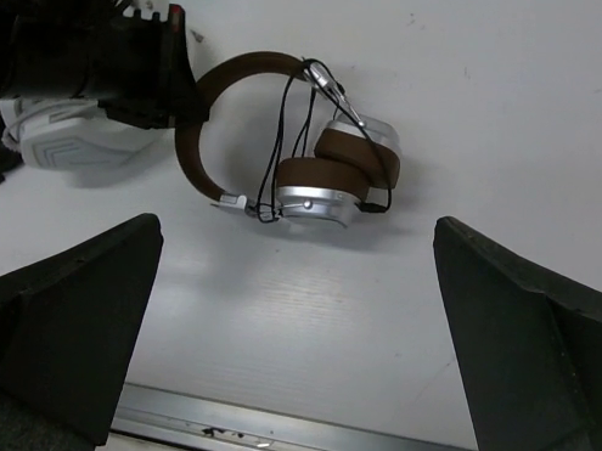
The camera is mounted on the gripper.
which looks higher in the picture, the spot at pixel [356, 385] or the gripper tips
the gripper tips
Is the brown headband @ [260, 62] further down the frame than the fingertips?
no
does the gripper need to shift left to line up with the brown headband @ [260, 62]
yes
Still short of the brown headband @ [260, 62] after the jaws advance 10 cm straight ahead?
yes
